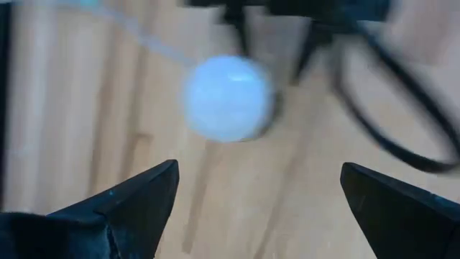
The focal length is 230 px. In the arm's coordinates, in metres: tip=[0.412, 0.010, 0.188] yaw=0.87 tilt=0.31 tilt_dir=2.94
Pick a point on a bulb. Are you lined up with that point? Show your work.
Bulb: pixel (229, 98)
Spot straight below the gripper: (263, 135)
Gap right in the image ≈ -0.017 m
Gap up in the image ≈ 0.038 m
Image right, in the arm's axes = (cos(yaw), sin(yaw)) = (cos(0.87), sin(0.87)) = (0.645, 0.764)
Image up, in the arm's axes = (-sin(yaw), cos(yaw)) = (-0.764, 0.645)
Move = gap right × image right + gap up × image up = -0.017 × (0.645, 0.764) + 0.038 × (-0.764, 0.645) = (-0.040, 0.012) m
Goal = tip + move = (0.412, 0.010) + (-0.040, 0.012) = (0.372, 0.022) m
Length of the move = √((-0.040)² + 0.012²) = 0.042 m
Lined up (within 0.02 m)? 0.042 ≥ 0.02, so no
